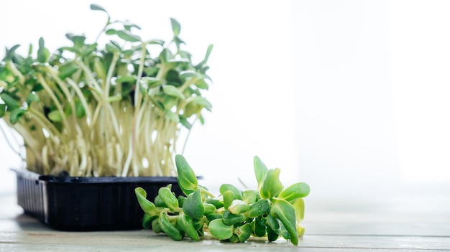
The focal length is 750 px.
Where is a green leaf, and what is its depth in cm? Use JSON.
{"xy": [286, 217], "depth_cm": 52.5}
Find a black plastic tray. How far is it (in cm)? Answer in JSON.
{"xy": [86, 199], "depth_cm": 64.5}
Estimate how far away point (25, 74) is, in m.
0.670
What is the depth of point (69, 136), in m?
0.714
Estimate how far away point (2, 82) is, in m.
0.669
